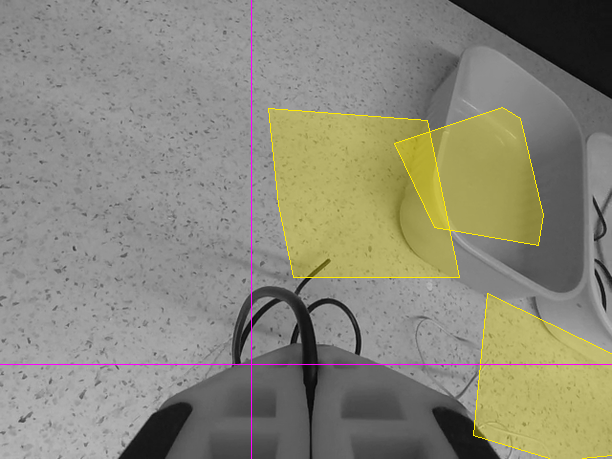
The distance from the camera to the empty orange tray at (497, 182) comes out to 40.3cm.
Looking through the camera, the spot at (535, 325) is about 35.4cm away.
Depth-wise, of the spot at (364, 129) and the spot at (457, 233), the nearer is the spot at (457, 233).
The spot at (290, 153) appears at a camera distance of 31.5cm.
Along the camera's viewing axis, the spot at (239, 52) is 33.3cm out.
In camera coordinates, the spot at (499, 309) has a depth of 34.3cm.
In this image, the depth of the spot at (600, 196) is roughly 46.2cm.
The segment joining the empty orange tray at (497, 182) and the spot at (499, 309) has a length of 14.2cm.
